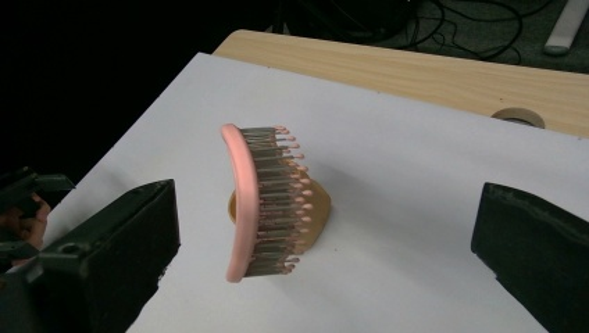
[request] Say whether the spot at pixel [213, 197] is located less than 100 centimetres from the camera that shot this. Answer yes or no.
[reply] Yes
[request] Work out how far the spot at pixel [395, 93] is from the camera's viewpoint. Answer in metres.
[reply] 0.399 metres
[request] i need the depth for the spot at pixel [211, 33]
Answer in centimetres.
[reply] 133.9 centimetres
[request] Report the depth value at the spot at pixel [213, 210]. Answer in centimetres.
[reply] 38.2 centimetres
